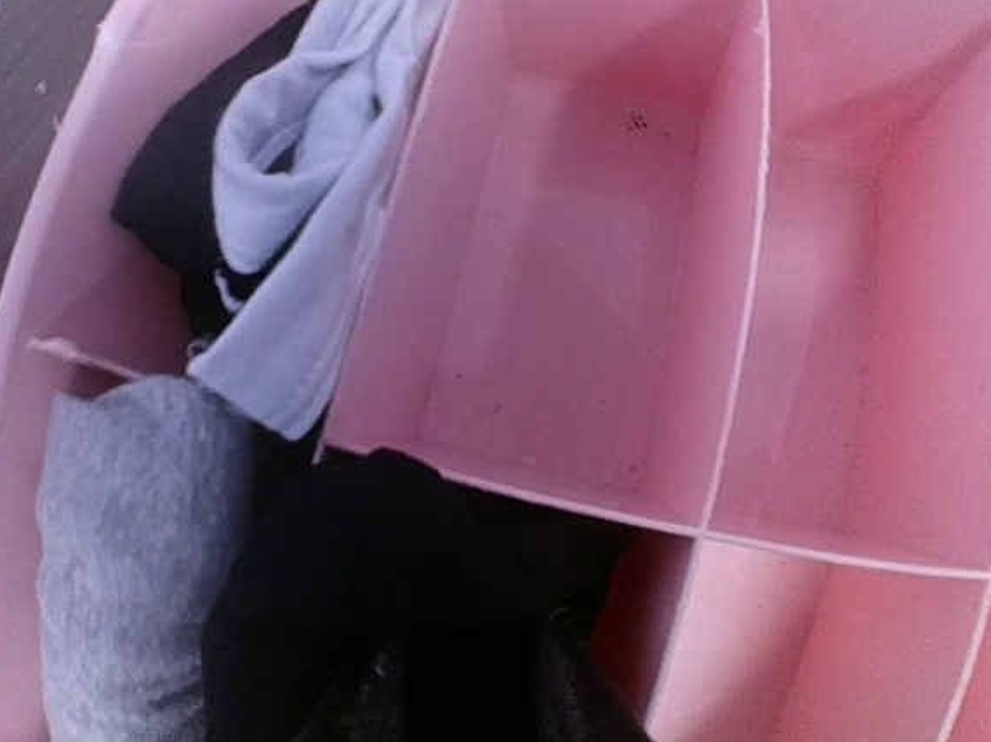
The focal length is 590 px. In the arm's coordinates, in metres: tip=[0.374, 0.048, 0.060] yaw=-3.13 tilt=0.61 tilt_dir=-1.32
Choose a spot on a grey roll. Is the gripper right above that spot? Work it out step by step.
Grey roll: pixel (133, 541)
Going straight down, the gripper lands at: (500, 577)
Offset right in the image ~ -0.048 m
Offset up in the image ~ 0.020 m
Image right, in the arm's axes = (cos(yaw), sin(yaw)) = (cos(-3.13), sin(-3.13)) = (-1.000, -0.012)
Image up, in the arm's axes = (-sin(yaw), cos(yaw)) = (0.012, -1.000)
Move = offset right * image right + offset up * image up = -0.048 * (-1.000, -0.012) + 0.020 * (0.012, -1.000) = (0.048, -0.019) m
New position = tip + move = (0.374, 0.048) + (0.048, -0.019) = (0.422, 0.029) m
Length of the move = sqrt(0.048**2 + (-0.019)**2) = 0.052 m
Lined up (within 0.02 m)? 0.052 >= 0.02, so no
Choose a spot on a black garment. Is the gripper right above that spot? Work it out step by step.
Black garment: pixel (418, 583)
Going straight down, the gripper lands at: (500, 577)
Offset right in the image ~ -0.002 m
Offset up in the image ~ 0.018 m
Image right, in the arm's axes = (cos(yaw), sin(yaw)) = (cos(-3.13), sin(-3.13)) = (-1.000, -0.012)
Image up, in the arm's axes = (-sin(yaw), cos(yaw)) = (0.012, -1.000)
Move = offset right * image right + offset up * image up = -0.002 * (-1.000, -0.012) + 0.018 * (0.012, -1.000) = (0.002, -0.018) m
New position = tip + move = (0.374, 0.048) + (0.002, -0.018) = (0.376, 0.030) m
Length of the move = sqrt(0.002**2 + (-0.018)**2) = 0.018 m
Lined up (within 0.02 m)? 0.018 < 0.02, so yes
